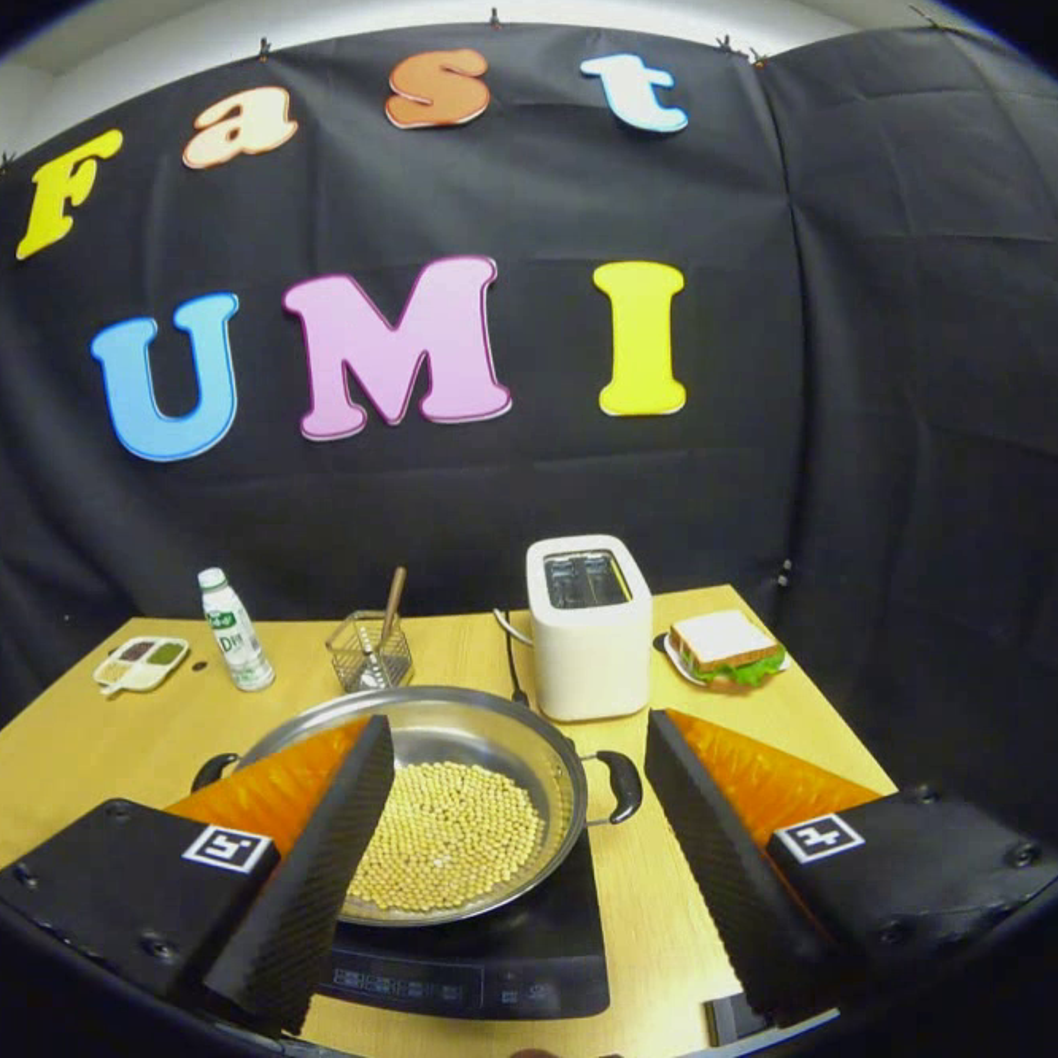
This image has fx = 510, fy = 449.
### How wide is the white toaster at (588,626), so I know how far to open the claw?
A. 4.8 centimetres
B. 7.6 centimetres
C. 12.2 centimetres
C

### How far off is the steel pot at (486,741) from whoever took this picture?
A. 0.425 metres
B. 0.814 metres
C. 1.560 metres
A

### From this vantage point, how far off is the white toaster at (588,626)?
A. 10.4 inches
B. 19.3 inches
B

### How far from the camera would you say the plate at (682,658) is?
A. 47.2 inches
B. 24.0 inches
B

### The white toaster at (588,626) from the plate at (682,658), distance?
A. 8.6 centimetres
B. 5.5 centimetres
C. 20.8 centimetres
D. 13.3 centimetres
C

